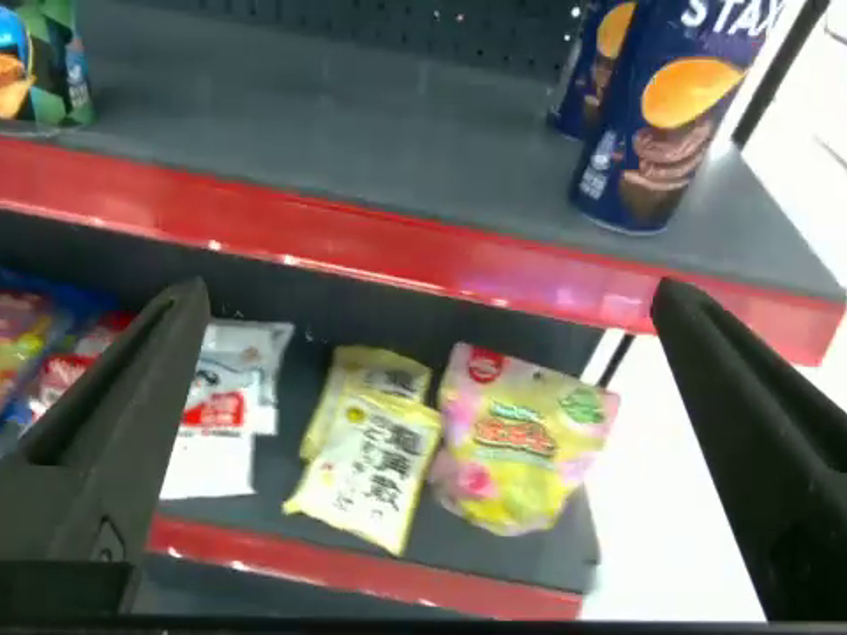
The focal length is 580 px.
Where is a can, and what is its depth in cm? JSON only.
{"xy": [696, 37], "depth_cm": 27.7}
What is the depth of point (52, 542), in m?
0.065
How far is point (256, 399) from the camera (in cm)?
68.5
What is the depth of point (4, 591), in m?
0.060
